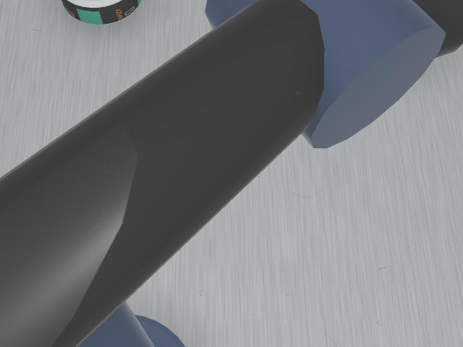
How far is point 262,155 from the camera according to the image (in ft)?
0.804

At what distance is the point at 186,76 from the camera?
0.231 meters

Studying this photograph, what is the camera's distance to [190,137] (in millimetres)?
218

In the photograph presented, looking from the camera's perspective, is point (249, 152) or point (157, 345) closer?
point (249, 152)

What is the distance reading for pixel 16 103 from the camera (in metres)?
0.536

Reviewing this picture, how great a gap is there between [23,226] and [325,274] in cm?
33.1

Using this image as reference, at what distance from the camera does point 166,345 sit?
416mm

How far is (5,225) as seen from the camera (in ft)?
0.602

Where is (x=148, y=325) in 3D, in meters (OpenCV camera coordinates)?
(-0.062, 0.114, 0.421)

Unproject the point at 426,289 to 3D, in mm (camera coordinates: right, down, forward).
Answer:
(162, 96, 469)

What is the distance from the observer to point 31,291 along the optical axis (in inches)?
7.02

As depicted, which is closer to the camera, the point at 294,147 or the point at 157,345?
the point at 157,345

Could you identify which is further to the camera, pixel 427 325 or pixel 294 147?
pixel 294 147

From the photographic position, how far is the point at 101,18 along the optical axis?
0.559m

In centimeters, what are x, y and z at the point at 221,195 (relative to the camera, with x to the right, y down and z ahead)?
(-0.4, 0.9, 23.2)

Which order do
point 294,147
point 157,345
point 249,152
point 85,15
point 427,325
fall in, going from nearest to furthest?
1. point 249,152
2. point 157,345
3. point 427,325
4. point 294,147
5. point 85,15

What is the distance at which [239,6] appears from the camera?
0.286m

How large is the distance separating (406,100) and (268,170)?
15.4cm

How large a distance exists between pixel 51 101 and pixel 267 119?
35.3cm

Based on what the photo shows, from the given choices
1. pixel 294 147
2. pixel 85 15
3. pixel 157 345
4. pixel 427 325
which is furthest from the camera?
pixel 85 15

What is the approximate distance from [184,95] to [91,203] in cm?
6.0

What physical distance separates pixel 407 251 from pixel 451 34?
9.32 inches

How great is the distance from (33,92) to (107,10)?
107 mm
